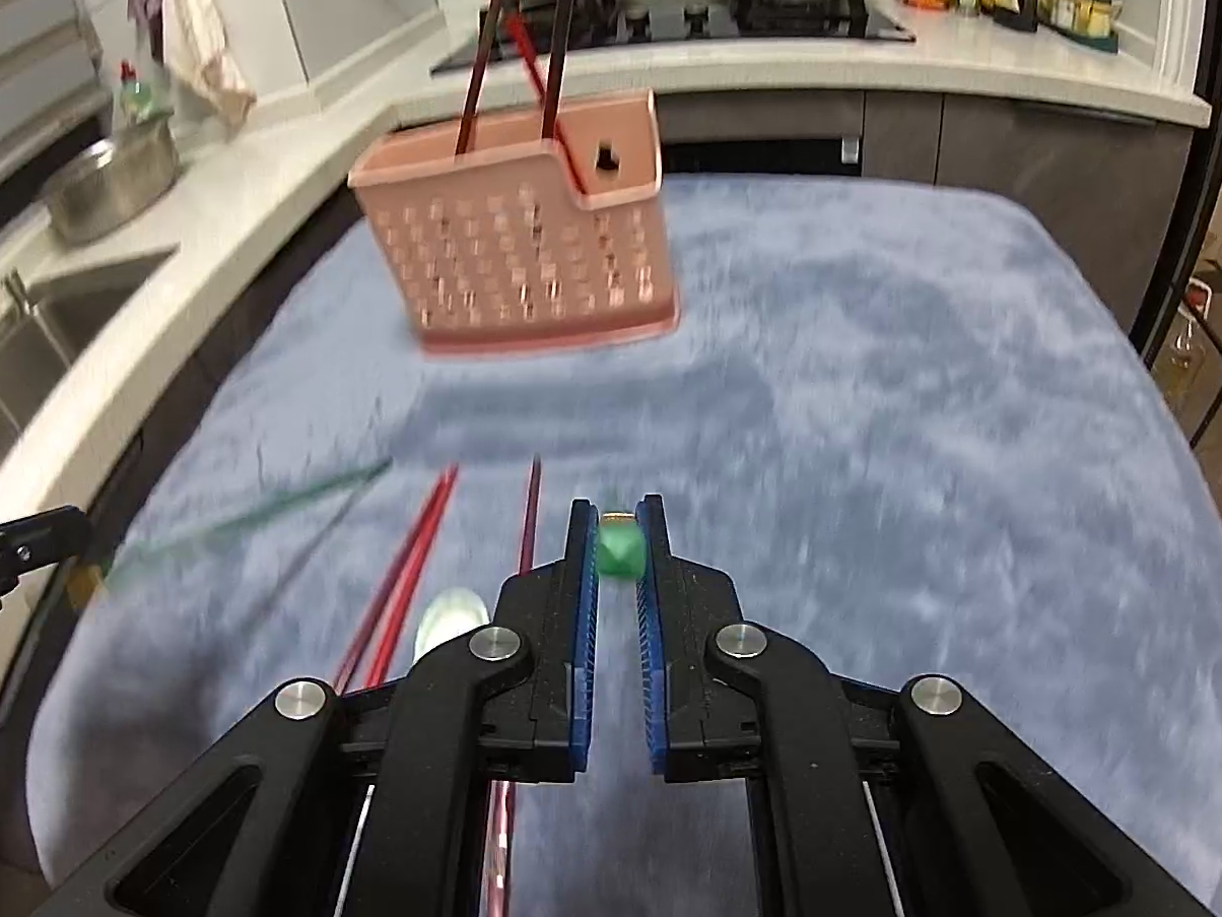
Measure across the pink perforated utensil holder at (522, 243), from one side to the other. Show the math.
Real size ~ 16.0 cm
Opposite edges: (497, 112), (531, 349)
Size in the image = sqrt((531 - 497)**2 + (349 - 112)**2) = 239 px
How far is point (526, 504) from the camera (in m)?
0.323
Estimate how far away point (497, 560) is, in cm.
29.9
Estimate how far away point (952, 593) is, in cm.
24.2
